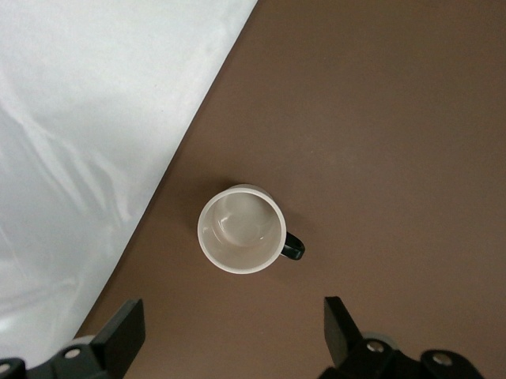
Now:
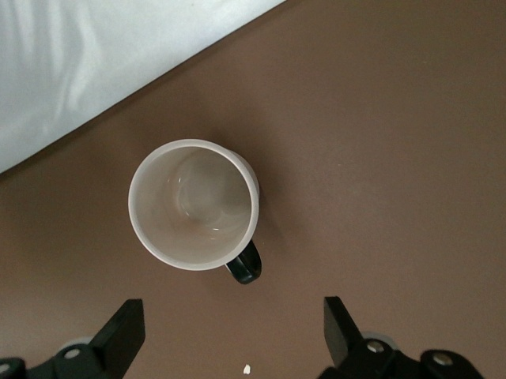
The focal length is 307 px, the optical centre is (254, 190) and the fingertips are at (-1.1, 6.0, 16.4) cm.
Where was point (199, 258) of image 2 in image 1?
[262, 259]
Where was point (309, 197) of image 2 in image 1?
[306, 182]
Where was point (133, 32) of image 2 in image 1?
[136, 149]
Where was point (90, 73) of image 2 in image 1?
[124, 190]
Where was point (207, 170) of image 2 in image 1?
[233, 206]
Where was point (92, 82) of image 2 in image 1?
[129, 195]
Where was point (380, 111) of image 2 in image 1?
[316, 102]
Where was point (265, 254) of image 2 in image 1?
[300, 235]
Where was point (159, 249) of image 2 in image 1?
[237, 268]
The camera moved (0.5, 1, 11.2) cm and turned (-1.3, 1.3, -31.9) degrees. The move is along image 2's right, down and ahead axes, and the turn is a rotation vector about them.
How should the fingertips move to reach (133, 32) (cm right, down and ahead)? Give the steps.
Same point in image 1: (136, 149)
Lens distortion: small
Without the rotation = (136, 149) rotated by (1.3, -1.3, 31.9) degrees = (170, 83)
Shift in y = 83 − 32 = 51 px
Pixels from centre = 83 − 190 = -107 px
Depth = (focal length × move down − pixels from centre × move ahead) / shift = (307 × 1 − (-107) × 11.2) / 51 = (307 − (-1198.4)) / 51 = 1505.4 / 51 = 29.5 cm
Right of the camera ≈ -11.9 cm
Down from the camera ≈ -15.3 cm
From the fingertips = (right, down, depth) − fingertips = (-11.9, -15.3, 29.5) − (-1.1, 6.0, 16.4) = (-10.8, -21.3, 13.1) cm
Between the fingers? no
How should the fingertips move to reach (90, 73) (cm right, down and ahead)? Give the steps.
Same point in image 1: (124, 190)
Lens distortion: small
Without the rotation = (124, 190) rotated by (1.3, -1.3, 31.9) degrees = (138, 112)
Shift in x = 138 − 90 = 48 px
Pixels from centre = 138 − 254 = -116 px
Depth = (focal length × move right − pixels from centre × move ahead) / shift = (307 × 0.5 − (-116) × 11.2) / 48 = (153.5 − (-1299.2)) / 48 = 1452.7 / 48 = 30.3 cm
Right of the camera ≈ -16.5 cm
Down from the camera ≈ -11.7 cm
From the fingertips = (right, down, depth) − fingertips = (-16.5, -11.7, 30.3) − (-1.1, 6.0, 16.4) = (-15.4, -17.7, 13.9) cm
Between the fingers? no
